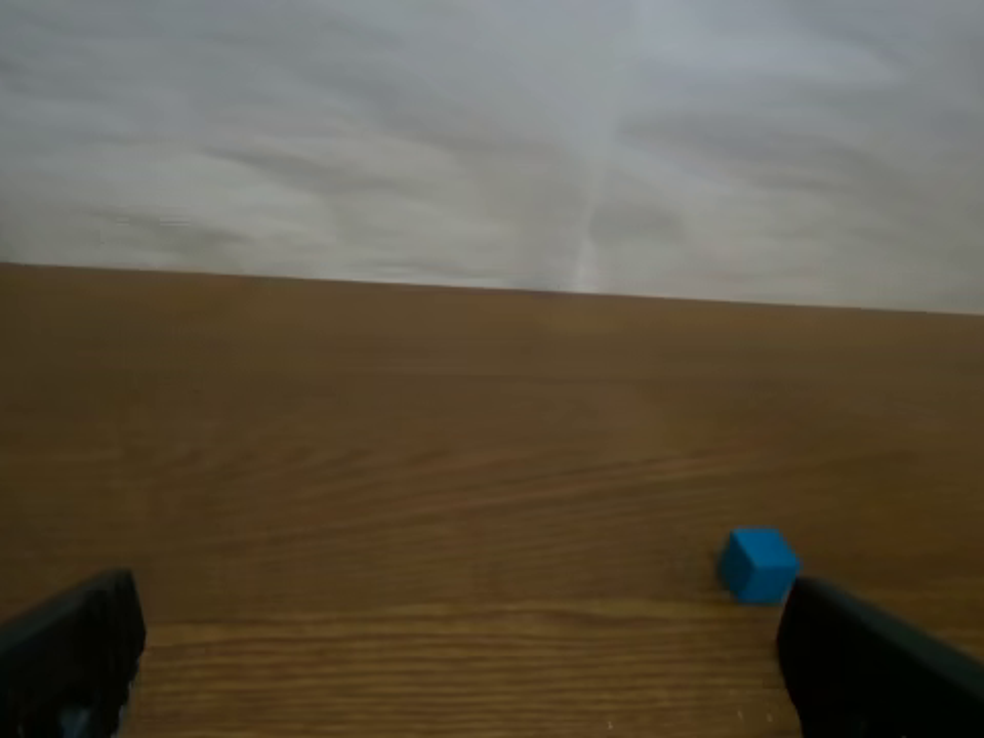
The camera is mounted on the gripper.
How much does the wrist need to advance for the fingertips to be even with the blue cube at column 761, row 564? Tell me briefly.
7.6 inches or so.

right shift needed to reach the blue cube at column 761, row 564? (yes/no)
Yes.

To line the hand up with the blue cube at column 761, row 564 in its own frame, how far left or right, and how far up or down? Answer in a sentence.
It's 5.6 inches right and 6.4 inches down in the gripper's frame.

